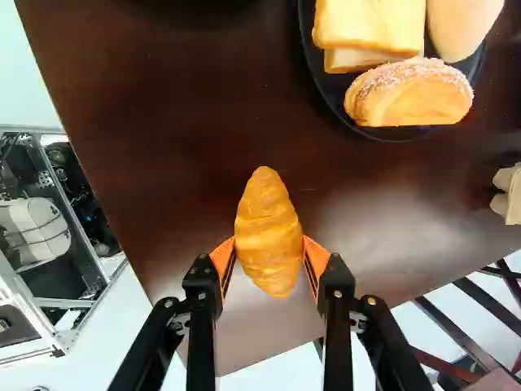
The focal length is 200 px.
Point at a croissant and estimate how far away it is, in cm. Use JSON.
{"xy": [269, 231], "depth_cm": 16.7}
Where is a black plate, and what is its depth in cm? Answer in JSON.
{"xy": [334, 85], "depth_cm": 20.7}
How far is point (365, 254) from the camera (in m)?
0.297
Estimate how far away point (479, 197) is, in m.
0.322
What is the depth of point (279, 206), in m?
0.169
